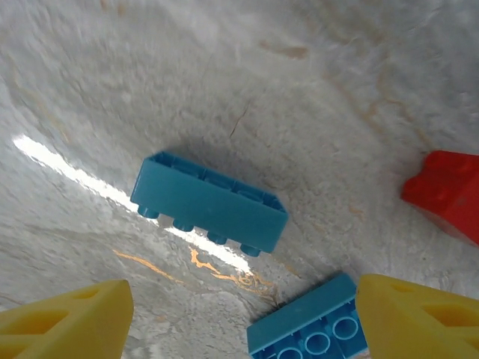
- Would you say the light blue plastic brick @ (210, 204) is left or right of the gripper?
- left
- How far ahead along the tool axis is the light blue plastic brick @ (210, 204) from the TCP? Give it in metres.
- approx. 0.03 m
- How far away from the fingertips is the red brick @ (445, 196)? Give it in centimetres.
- approx. 10 cm
